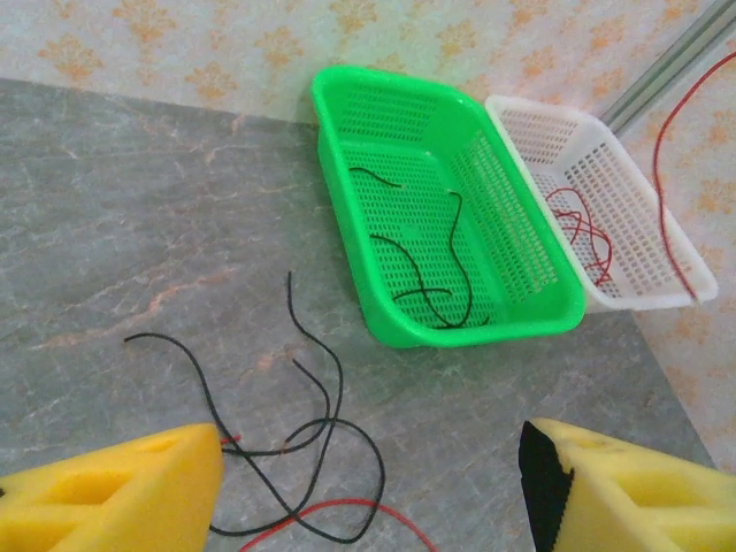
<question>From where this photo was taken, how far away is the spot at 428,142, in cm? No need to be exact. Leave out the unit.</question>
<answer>67</answer>
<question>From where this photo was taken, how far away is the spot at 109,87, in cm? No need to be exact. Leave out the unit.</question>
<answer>52</answer>
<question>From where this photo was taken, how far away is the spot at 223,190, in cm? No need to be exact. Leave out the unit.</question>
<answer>51</answer>
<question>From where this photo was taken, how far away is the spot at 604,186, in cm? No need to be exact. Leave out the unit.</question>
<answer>73</answer>
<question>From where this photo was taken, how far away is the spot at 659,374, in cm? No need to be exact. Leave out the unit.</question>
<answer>63</answer>
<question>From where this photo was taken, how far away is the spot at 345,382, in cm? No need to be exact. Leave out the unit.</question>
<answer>44</answer>
